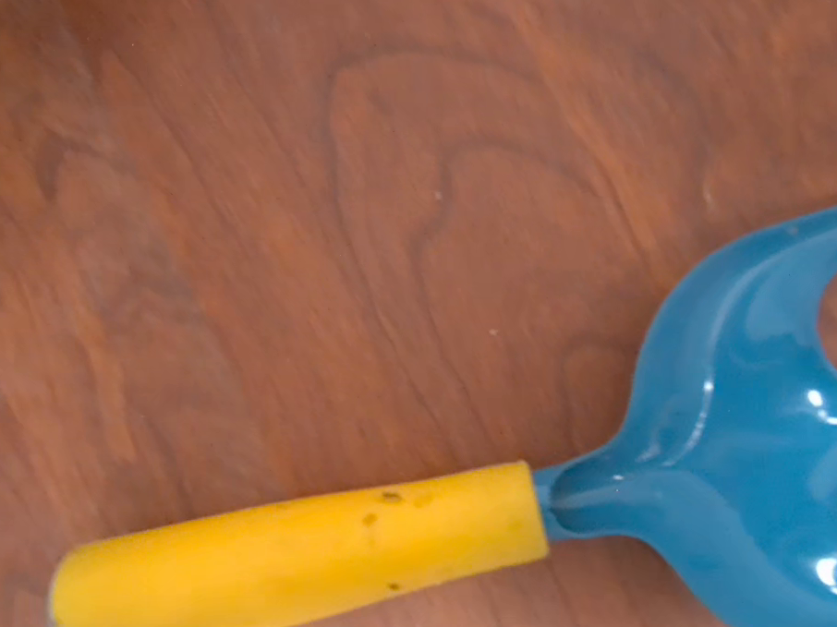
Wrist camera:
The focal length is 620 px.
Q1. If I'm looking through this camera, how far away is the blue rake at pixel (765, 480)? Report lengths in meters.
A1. 0.112 meters

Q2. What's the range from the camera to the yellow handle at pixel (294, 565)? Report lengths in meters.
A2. 0.120 meters

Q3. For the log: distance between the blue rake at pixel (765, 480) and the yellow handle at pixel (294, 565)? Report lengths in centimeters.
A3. 8.8 centimeters

